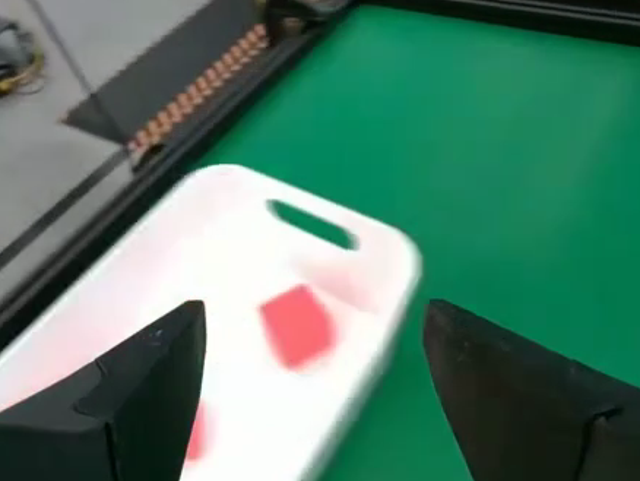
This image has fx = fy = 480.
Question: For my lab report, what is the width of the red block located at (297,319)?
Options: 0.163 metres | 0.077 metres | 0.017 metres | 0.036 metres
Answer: 0.036 metres

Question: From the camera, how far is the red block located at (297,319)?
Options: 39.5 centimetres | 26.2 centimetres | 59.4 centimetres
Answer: 26.2 centimetres

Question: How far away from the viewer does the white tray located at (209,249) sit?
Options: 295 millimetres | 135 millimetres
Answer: 295 millimetres

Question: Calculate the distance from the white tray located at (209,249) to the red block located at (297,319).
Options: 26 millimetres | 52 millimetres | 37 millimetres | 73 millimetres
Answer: 73 millimetres

